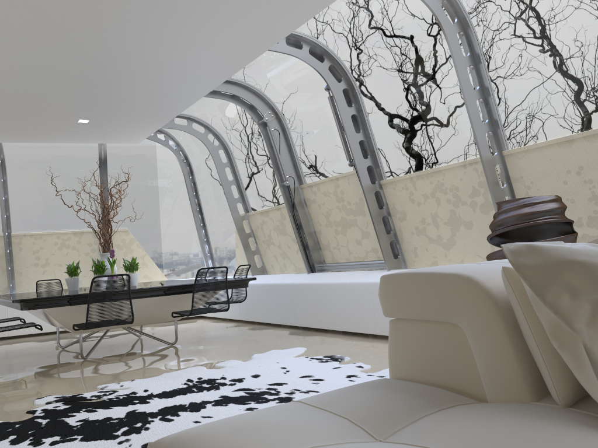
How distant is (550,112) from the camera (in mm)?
4180

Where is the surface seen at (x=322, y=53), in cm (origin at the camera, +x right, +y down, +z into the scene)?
(25, -183, 556)

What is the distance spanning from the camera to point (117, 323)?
478cm

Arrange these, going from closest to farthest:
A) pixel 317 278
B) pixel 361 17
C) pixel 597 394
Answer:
pixel 597 394 < pixel 361 17 < pixel 317 278

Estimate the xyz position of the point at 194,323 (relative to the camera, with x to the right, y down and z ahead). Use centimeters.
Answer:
(-175, 167, 866)

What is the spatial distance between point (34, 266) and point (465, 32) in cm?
778

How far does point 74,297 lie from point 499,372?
4.26 m

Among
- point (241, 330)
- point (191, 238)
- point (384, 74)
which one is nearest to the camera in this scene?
point (384, 74)

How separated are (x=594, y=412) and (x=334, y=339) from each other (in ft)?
15.0

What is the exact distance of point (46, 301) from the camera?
4746 mm

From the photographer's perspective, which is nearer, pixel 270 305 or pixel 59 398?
pixel 59 398

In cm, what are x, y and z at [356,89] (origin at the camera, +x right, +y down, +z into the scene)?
(63, -149, 571)

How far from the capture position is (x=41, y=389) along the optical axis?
4.33m

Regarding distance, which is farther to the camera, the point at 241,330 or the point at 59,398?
the point at 241,330

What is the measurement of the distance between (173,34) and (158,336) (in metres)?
4.39

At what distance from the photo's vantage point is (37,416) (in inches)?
136

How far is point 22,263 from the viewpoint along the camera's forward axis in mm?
8774

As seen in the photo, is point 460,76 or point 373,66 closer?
point 460,76

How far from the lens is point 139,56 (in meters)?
4.79

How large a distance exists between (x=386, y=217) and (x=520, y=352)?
4.49 m

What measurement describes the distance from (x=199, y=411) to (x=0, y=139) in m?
5.74

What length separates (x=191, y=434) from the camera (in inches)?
53.5

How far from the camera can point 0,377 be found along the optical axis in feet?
16.6
